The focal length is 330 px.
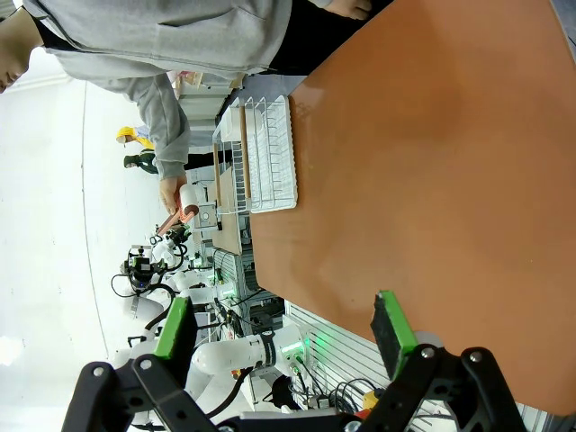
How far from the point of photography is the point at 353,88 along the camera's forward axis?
0.611 meters

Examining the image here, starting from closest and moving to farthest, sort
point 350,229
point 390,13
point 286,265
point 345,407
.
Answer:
point 390,13
point 350,229
point 345,407
point 286,265

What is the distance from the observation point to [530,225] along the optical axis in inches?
11.75

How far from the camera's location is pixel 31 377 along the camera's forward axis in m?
2.854

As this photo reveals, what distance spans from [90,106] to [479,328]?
4651 mm

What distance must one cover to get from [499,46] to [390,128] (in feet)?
0.822

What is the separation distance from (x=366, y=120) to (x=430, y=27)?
224 mm

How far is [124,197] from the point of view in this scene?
373.9 centimetres

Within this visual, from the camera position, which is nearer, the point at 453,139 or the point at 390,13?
the point at 453,139

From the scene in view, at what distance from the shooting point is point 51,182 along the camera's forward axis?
3305 mm

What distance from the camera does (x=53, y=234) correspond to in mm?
3270

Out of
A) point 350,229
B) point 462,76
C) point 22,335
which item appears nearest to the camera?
point 462,76

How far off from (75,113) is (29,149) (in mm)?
788

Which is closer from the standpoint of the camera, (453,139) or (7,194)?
(453,139)

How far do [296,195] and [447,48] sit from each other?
2.012 feet

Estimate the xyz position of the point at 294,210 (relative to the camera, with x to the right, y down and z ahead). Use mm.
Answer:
(18, -36, 964)

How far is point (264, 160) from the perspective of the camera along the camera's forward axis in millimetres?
1169

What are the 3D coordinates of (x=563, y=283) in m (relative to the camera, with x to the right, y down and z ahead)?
(0.297, 0.066, 0.257)

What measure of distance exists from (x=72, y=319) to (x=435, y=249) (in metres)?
4.187

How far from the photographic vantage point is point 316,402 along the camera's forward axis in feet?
3.425

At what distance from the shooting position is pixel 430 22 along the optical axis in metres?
0.391

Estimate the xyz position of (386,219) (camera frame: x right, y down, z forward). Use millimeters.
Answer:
(174, -6, 563)

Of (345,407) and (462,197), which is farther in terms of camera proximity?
(345,407)
